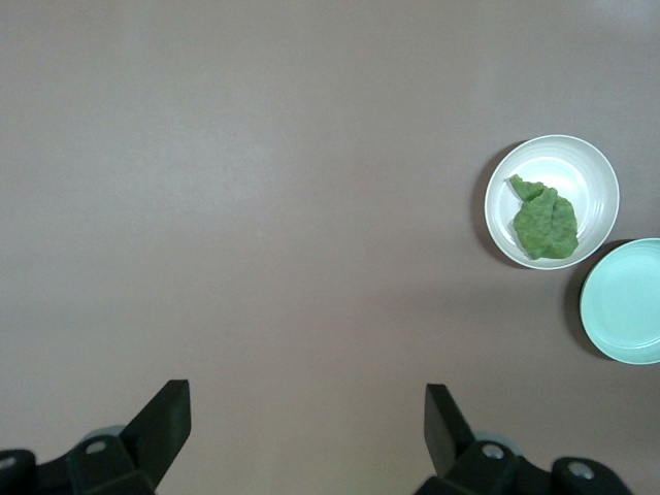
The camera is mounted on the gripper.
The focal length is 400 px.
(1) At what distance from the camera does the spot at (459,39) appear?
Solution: ~22.8 in.
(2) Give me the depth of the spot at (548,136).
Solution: ~22.5 in.
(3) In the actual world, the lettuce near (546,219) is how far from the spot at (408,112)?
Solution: ~10.1 in.
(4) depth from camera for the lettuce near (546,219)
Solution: ~23.1 in.
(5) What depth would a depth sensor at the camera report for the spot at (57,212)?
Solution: ~24.2 in.
